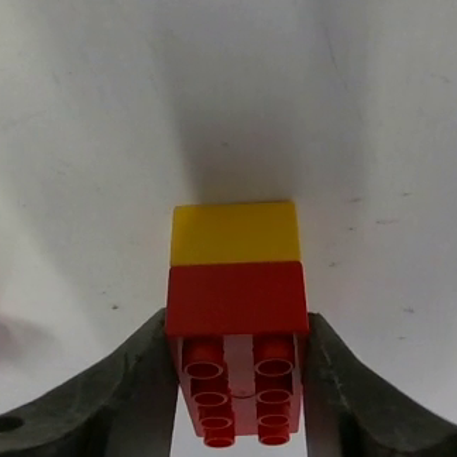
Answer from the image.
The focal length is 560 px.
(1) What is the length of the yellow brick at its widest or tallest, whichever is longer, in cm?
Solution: Looks like 3.1 cm.
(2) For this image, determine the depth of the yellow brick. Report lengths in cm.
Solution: About 13.6 cm from the camera.
